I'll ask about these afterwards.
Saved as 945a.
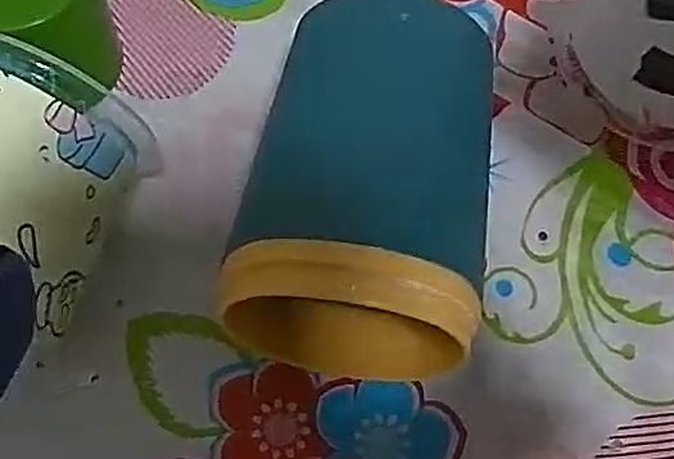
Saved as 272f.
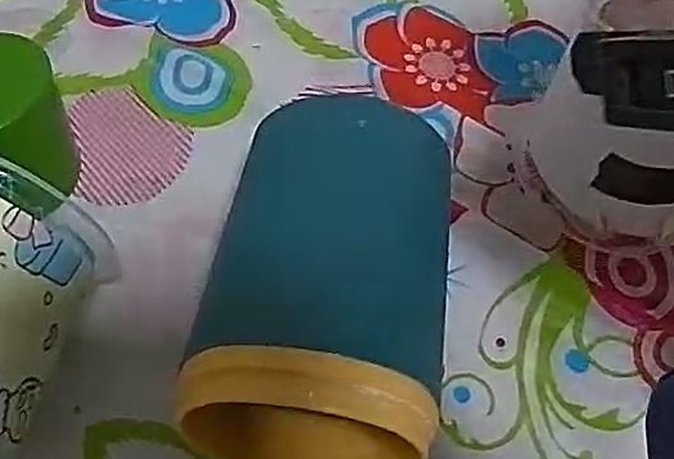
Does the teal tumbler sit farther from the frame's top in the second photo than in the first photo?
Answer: yes
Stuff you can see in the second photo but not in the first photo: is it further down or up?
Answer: up
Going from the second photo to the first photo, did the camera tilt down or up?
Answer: down
